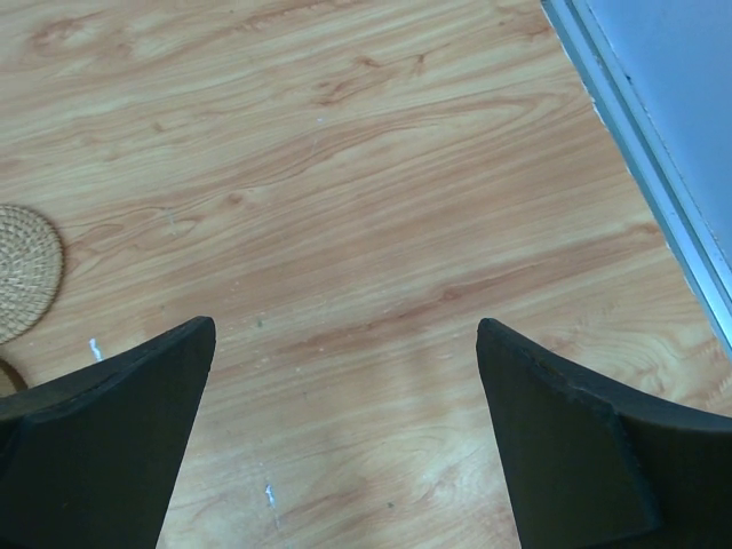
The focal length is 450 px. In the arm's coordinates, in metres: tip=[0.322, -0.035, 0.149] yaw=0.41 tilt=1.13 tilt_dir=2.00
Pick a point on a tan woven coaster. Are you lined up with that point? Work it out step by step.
Tan woven coaster: pixel (31, 254)
Spot straight below the gripper: (360, 358)
Gap right in the image ≈ -0.223 m
Gap up in the image ≈ 0.067 m
Image right, in the arm's axes = (cos(yaw), sin(yaw)) = (cos(0.41), sin(0.41)) = (0.917, 0.399)
Image up, in the arm's axes = (-sin(yaw), cos(yaw)) = (-0.399, 0.917)
Move = gap right × image right + gap up × image up = -0.223 × (0.917, 0.399) + 0.067 × (-0.399, 0.917) = (-0.231, -0.028) m
Target = tip + move = (0.322, -0.035) + (-0.231, -0.028) = (0.091, -0.063) m
Length of the move = √((-0.231)² + (-0.028)²) = 0.233 m
Lined up (within 0.02 m)? 0.233 ≥ 0.02, so no
